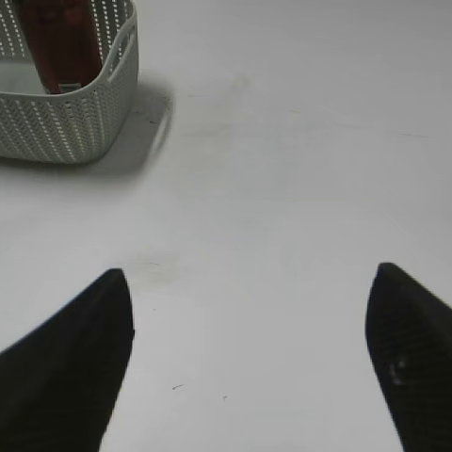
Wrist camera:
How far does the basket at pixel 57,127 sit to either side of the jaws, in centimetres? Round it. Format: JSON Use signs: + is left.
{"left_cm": 14}
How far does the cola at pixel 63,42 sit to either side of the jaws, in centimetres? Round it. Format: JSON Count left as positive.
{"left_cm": 14}
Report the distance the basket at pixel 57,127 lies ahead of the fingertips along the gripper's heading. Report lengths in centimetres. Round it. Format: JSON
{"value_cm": 25}
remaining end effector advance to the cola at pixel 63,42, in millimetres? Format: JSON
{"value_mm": 281}
